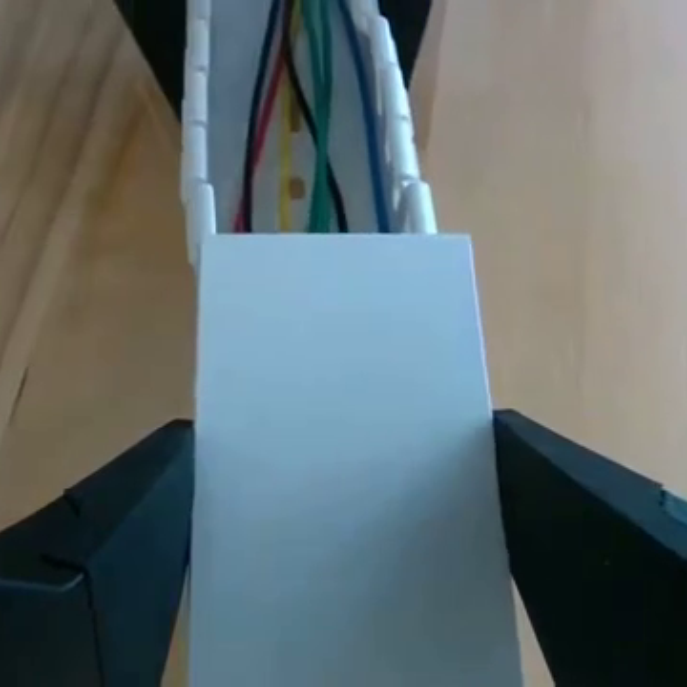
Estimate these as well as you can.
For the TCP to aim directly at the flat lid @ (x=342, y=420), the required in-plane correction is 0 centimetres to the left and 1 centimetre up.
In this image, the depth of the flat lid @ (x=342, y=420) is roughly 10 centimetres.
